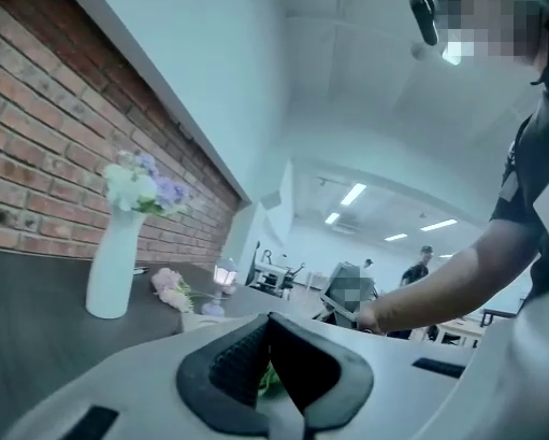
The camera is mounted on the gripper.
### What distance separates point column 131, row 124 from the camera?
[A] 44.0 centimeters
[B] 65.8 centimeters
A

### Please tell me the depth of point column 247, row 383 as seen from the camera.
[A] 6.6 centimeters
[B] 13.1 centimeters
A

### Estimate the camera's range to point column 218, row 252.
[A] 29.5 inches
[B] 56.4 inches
B

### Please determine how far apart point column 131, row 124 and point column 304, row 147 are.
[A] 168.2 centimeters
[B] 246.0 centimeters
A

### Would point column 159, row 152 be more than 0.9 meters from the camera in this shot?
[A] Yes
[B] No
B

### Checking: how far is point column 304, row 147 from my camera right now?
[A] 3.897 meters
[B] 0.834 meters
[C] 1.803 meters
C

